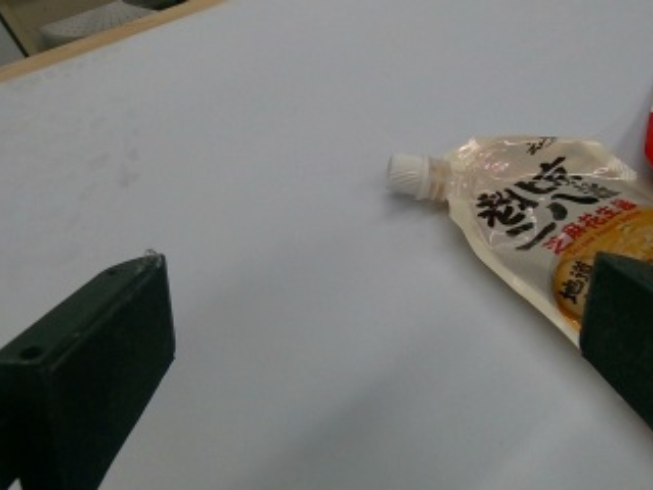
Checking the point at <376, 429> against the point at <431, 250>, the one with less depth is the point at <376, 429>.
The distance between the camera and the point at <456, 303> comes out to 17.4 centimeters.
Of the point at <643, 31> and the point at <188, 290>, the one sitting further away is the point at <643, 31>.
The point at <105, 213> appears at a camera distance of 23.1 centimeters.
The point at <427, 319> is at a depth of 17.1 centimeters.
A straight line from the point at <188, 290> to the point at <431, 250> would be 10.7 centimeters long.
